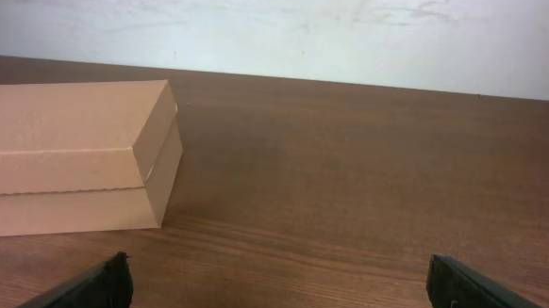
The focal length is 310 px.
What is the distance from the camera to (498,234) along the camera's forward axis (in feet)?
0.98

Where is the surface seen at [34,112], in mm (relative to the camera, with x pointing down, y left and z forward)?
(-39, 225, 290)

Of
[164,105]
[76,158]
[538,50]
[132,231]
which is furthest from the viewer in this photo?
[538,50]

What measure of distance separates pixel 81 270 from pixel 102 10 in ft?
1.78

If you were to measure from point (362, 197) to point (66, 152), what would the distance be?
0.935 ft

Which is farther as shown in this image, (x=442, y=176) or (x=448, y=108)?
(x=448, y=108)

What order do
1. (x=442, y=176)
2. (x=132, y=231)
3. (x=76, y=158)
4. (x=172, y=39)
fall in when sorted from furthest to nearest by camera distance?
(x=172, y=39), (x=442, y=176), (x=132, y=231), (x=76, y=158)

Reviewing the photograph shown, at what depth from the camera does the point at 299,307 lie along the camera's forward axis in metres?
0.24

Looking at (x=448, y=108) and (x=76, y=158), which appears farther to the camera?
(x=448, y=108)

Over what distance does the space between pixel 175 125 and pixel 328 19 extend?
0.34 meters

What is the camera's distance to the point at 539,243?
11.37 inches

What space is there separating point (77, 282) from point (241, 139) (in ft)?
1.20

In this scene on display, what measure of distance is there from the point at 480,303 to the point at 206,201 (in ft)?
0.97

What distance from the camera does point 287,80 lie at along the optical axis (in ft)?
1.98

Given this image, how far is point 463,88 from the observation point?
55.9 centimetres

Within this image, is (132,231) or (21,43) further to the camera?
(21,43)

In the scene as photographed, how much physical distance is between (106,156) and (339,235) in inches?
8.63

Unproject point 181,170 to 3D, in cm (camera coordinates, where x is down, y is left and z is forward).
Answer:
(2.1, 11.5, 38.2)

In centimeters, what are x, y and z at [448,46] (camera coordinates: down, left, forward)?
(-18.7, -30.3, 52.4)

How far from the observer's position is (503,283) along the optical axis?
25.6cm

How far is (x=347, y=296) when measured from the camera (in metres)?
0.25

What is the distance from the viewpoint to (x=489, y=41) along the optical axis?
506mm

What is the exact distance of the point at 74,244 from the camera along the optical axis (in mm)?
293
